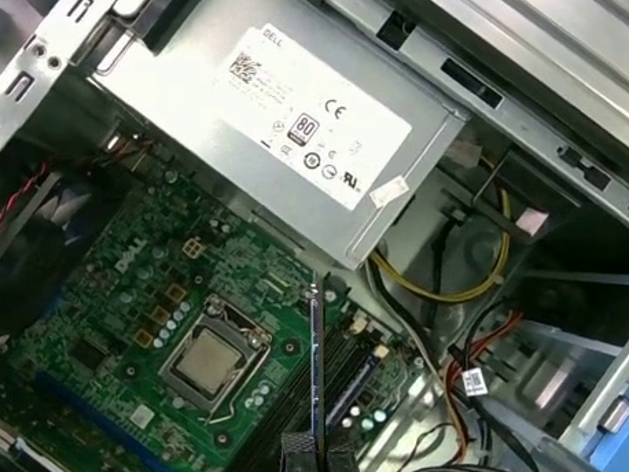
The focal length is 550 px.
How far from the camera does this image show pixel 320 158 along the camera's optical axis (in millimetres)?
221

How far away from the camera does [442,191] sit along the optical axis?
0.378 metres

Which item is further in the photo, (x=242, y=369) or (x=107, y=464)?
(x=242, y=369)

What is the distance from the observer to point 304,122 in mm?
221

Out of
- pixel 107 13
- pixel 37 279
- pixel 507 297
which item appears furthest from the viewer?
pixel 507 297

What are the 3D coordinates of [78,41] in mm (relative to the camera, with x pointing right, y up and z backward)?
(-90, 74, -204)

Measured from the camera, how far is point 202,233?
357 mm

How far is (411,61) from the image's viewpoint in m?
0.216

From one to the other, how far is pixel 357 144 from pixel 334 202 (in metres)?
0.025

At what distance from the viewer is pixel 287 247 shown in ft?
1.195

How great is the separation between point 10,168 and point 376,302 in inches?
9.32

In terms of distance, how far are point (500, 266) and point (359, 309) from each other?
91 mm

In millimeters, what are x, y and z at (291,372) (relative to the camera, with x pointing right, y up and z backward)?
(-15, -90, -357)

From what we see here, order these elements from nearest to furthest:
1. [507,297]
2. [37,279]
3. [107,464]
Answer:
1. [37,279]
2. [107,464]
3. [507,297]

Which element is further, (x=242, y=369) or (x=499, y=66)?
(x=242, y=369)

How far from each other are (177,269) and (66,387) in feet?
0.350

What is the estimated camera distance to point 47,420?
0.303 m

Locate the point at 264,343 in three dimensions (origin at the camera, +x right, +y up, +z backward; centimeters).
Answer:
(-3.3, -7.0, -35.4)

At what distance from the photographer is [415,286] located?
37.3cm

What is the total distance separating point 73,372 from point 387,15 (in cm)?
29.0

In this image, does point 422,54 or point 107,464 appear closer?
point 422,54

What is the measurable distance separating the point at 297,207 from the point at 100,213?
13.0cm

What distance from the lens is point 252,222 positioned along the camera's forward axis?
362 millimetres
